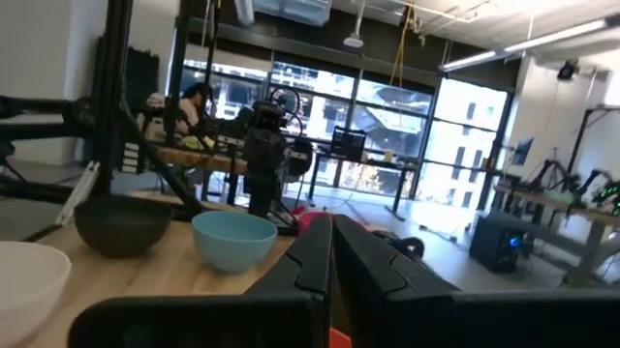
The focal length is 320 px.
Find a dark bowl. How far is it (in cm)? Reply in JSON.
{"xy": [112, 235], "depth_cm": 47.6}
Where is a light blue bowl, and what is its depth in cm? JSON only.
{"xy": [231, 231], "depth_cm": 60.9}
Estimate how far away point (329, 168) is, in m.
4.586
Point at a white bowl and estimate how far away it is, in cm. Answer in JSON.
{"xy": [35, 266], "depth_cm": 35.4}
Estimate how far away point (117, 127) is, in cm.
68.7
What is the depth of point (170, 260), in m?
0.543
